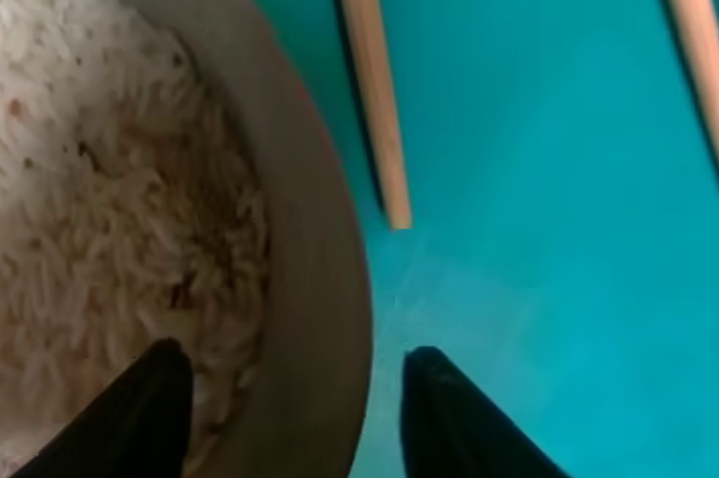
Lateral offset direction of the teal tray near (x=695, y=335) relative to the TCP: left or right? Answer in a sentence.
For alignment with the teal tray, the direction of travel is right.

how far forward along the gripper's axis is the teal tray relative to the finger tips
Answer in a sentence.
The teal tray lies ahead of the gripper tips, along the gripper axis, by 1.1 inches.

